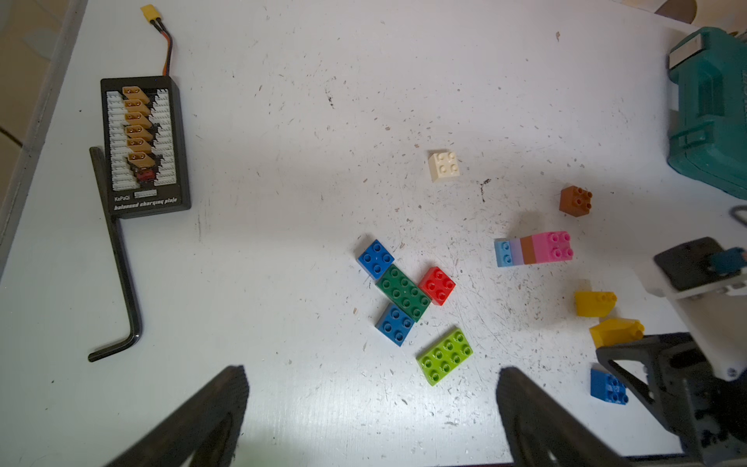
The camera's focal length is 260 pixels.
the red square @ (437, 284) along-axis offset from the gripper tips	19 cm
the red square @ (437, 284) side relative to gripper (left/right)	right
the dark green long brick @ (395, 284) left or right of hand	right
jaw alignment to the hex key @ (97, 154)	29 cm to the left; 3 cm up
Euclidean distance to the blue square @ (374, 260) from fingertips	20 cm
